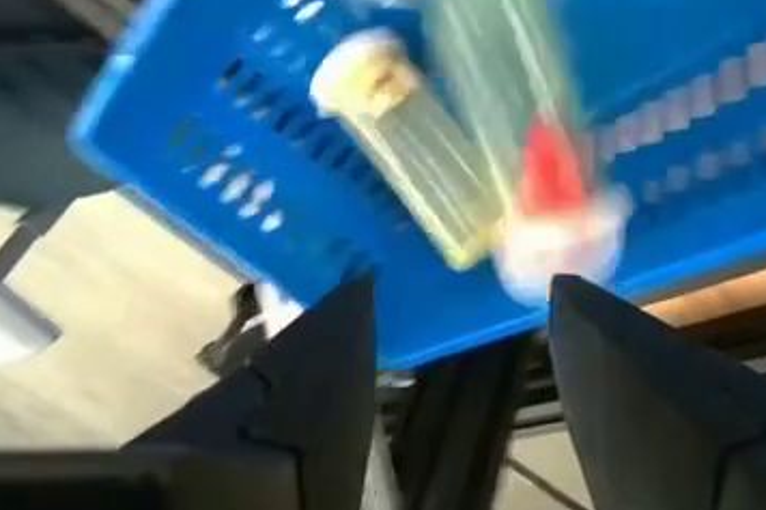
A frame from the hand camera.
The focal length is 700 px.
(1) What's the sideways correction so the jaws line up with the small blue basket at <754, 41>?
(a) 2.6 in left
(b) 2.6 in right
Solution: b
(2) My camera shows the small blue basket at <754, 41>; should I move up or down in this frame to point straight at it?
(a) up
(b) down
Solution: a
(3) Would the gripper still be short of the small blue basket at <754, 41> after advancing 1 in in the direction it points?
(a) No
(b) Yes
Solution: b
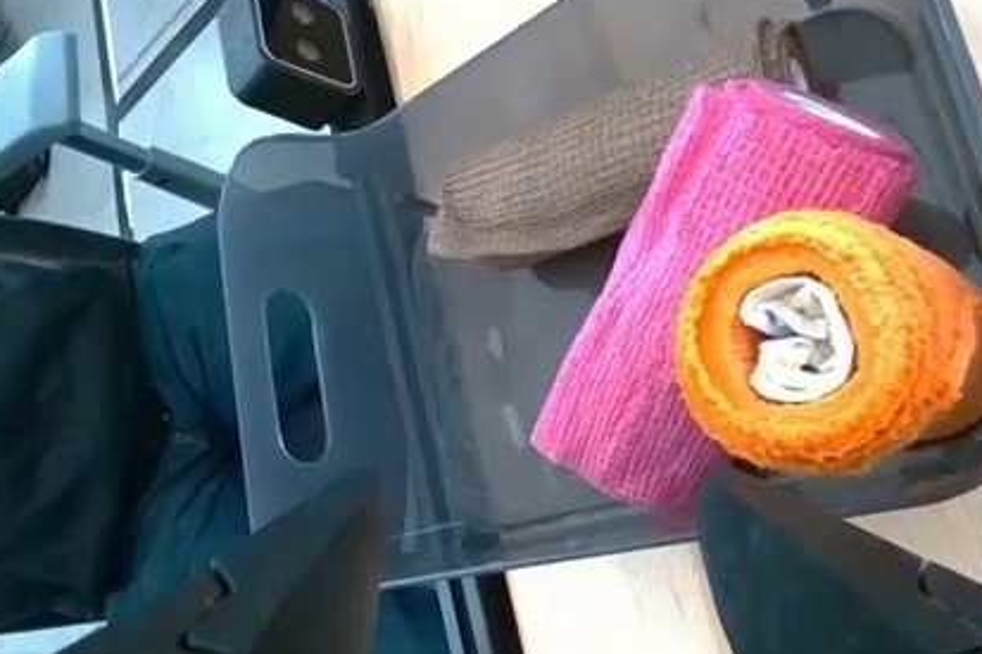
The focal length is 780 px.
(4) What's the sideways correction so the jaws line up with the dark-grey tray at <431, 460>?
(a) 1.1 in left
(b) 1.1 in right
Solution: a
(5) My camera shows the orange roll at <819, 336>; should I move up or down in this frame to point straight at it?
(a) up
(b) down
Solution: a
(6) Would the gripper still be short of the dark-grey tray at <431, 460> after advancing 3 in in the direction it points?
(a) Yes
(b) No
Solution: a
